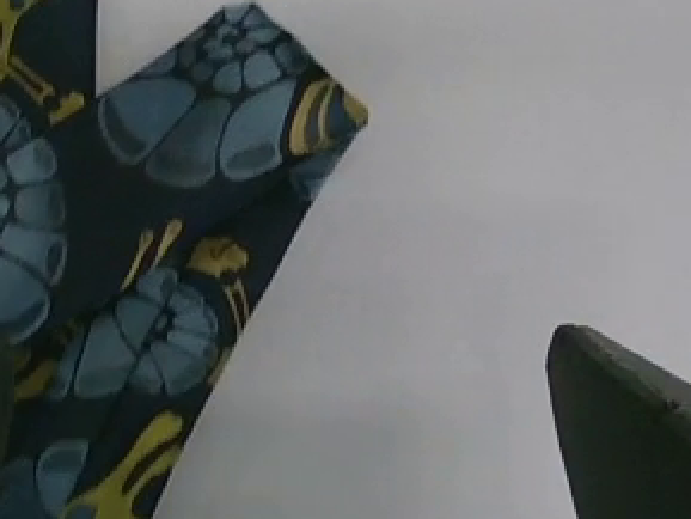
The distance from the camera to the spot at pixel x=25, y=89 is 8 in.
The distance from the camera to the spot at pixel x=20, y=5 is 8 in.
The distance from the camera to the spot at pixel x=96, y=84 is 8 in.
